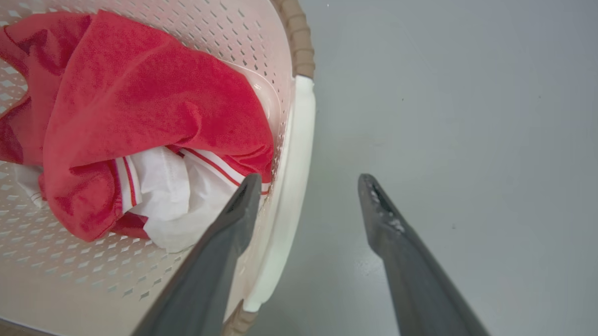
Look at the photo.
Operator: How far off is point (336,152) from point (210,133) (mm)? Roughly is fine. Just the number.
Robot: 143
Operator: how far apart point (117,37) and point (544,167)
[mm] Roughly is fine. Just the number.
Robot: 467
Operator: What's the camera's distance to point (463,187) (mm)? Roughly is fine. Just the number.
Robot: 285
Operator: What is the distance between the camera and point (336,152) (mm)? Roughly is fine. Just the number.
Robot: 284
Operator: distance from camera to point (117,37) (mm)? Roughly is fine. Just the number.
Robot: 192
Operator: Point (544,167) and point (192,69): which one is nearer to the camera?
Robot: point (192,69)
Operator: Distance of point (142,154) from the lens (mm)? Roughly is fine. Just the number.
Robot: 199
Operator: Please compute the straight-line distance between point (192,69) and point (142,154). [mm] Roughly is fine. Just the number.
Robot: 81
